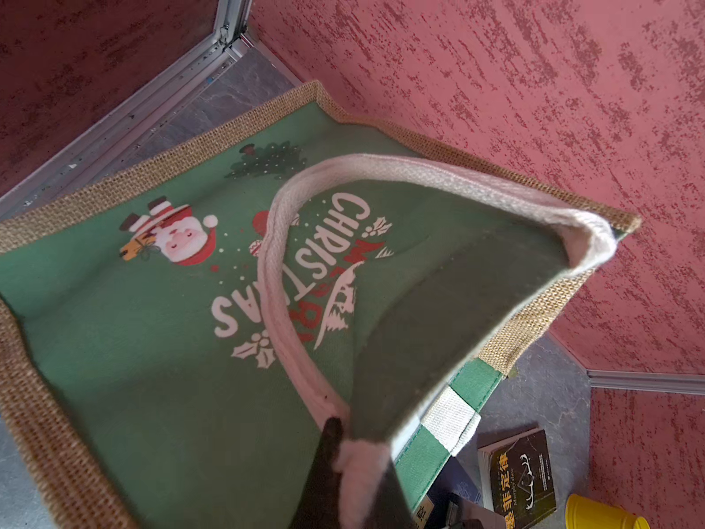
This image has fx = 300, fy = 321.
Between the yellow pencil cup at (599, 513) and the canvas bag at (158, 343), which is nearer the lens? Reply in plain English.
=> Looks like the canvas bag.
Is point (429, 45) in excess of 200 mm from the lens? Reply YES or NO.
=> YES
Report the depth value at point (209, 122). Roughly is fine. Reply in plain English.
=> It's roughly 407 mm from the lens.
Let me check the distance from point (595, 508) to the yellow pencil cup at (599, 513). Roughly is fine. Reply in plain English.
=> Best guess: 10 mm.
